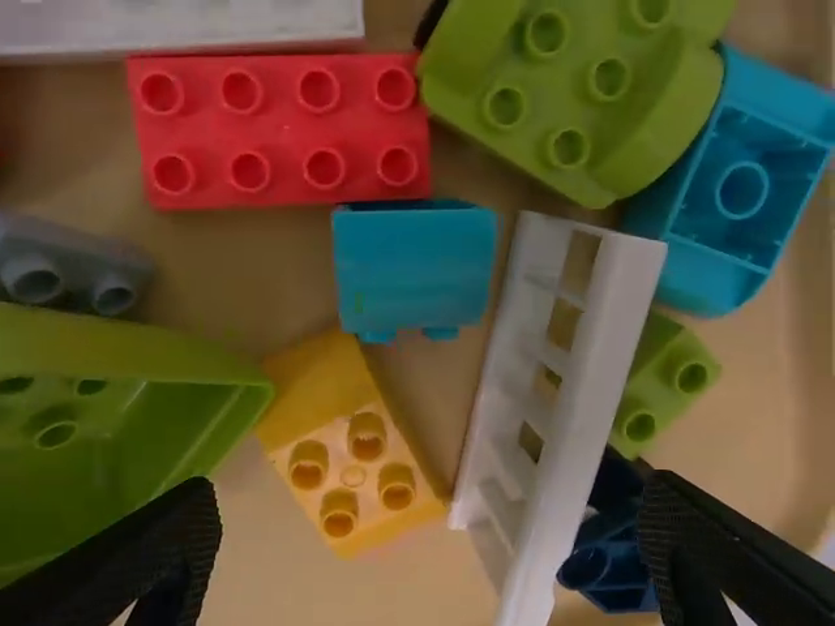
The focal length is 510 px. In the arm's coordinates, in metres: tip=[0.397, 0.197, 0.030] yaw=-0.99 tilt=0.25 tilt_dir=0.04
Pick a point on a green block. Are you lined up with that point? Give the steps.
Green block: pixel (590, 94)
Going straight down, the gripper lands at: (407, 403)
Offset right in the image ≈ 0.038 m
Offset up in the image ≈ 0.077 m
Image right, in the arm's axes = (cos(yaw), sin(yaw)) = (cos(-0.99), sin(-0.99)) = (0.549, -0.836)
Image up, in the arm's axes = (-sin(yaw), cos(yaw)) = (0.836, 0.549)
Move = offset right × image right + offset up × image up = 0.038 × (0.549, -0.836) + 0.077 × (0.836, 0.549) = (0.085, 0.011) m
Goal = tip + move = (0.397, 0.197) + (0.085, 0.011) = (0.482, 0.208) m
Length of the move = √(0.085² + 0.011²) = 0.086 m
Lined up (within 0.02 m)? 0.086 ≥ 0.02, so no
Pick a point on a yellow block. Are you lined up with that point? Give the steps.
Yellow block: pixel (352, 466)
Going straight down, the gripper lands at: (407, 403)
Offset right in the image ≈ -0.015 m
Offset up in the image ≈ -0.010 m
Image right, in the arm's axes = (cos(yaw), sin(yaw)) = (cos(-0.99), sin(-0.99)) = (0.549, -0.836)
Image up, in the arm's axes = (-sin(yaw), cos(yaw)) = (0.836, 0.549)
Move = offset right × image right + offset up × image up = -0.015 × (0.549, -0.836) + (-0.010) × (0.836, 0.549) = (-0.017, 0.007) m
Goal = tip + move = (0.397, 0.197) + (-0.017, 0.007) = (0.380, 0.204) m
Length of the move = √((-0.017)² + 0.007²) = 0.018 m
Lined up (within 0.02 m)? 0.018 < 0.02, so yes
